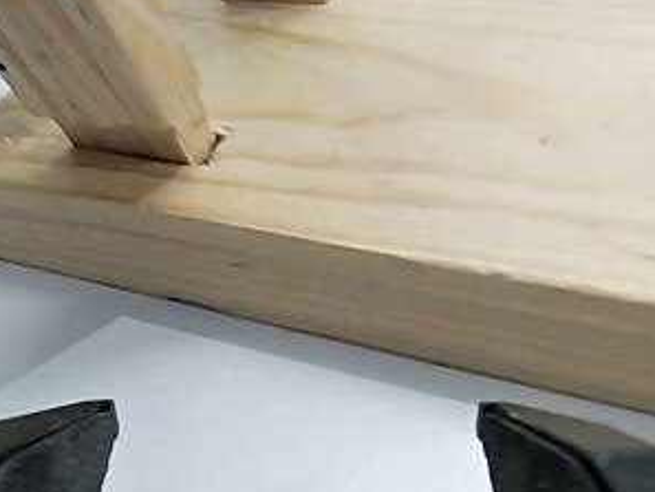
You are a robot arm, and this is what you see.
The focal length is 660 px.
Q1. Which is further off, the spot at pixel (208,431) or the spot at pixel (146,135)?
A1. The spot at pixel (146,135)

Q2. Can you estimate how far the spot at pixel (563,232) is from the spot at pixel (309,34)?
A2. 10.6cm

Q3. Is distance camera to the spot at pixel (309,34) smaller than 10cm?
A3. Nope

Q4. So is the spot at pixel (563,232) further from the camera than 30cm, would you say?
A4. Nope

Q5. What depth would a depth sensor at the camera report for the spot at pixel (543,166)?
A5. 14.7cm

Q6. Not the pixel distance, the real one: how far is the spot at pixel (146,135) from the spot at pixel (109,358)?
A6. 5.2cm

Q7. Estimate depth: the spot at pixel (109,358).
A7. 15.2cm

